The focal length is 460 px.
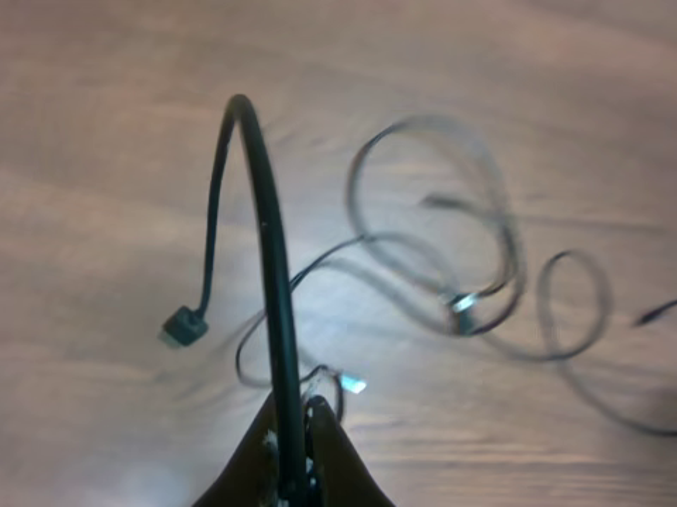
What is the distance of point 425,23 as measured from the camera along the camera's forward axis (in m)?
0.562

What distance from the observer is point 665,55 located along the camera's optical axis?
63.0 cm

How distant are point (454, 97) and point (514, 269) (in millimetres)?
214

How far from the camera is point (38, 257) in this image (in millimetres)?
433

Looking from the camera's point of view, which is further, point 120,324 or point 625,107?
point 625,107

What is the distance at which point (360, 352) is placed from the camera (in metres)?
0.490

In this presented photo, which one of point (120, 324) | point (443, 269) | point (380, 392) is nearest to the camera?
point (120, 324)

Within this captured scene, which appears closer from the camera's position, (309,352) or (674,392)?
(309,352)

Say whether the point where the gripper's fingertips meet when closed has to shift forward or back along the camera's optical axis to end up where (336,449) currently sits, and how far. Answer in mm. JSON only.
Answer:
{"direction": "back", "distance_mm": 23}

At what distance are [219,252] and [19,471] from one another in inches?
10.98

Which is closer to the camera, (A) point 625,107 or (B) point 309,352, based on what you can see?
(B) point 309,352

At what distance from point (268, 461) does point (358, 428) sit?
0.441m

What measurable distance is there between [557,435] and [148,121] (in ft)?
1.858

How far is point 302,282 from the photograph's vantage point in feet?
1.599

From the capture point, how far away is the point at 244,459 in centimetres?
6.6

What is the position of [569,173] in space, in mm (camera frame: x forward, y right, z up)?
(575, 278, 96)

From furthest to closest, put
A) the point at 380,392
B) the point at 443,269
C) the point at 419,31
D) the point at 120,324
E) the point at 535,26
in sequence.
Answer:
the point at 535,26 → the point at 419,31 → the point at 443,269 → the point at 380,392 → the point at 120,324

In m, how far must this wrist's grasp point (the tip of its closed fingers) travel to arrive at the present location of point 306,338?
0.390

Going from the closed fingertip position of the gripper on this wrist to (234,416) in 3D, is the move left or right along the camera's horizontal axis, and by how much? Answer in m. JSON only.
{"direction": "left", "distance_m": 0.097}

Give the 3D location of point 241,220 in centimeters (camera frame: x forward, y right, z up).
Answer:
(48.2, -10.3, 3.5)

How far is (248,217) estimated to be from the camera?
484 millimetres

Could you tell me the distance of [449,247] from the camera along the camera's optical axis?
529mm

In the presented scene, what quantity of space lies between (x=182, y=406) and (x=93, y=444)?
0.090 m

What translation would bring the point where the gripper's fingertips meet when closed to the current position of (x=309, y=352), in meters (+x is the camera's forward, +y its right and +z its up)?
(0.384, -0.023, -0.070)

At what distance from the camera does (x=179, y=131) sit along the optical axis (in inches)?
18.92

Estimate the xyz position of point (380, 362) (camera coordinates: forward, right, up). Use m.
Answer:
(0.494, 0.043, -0.117)

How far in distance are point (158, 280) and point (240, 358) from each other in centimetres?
11.5
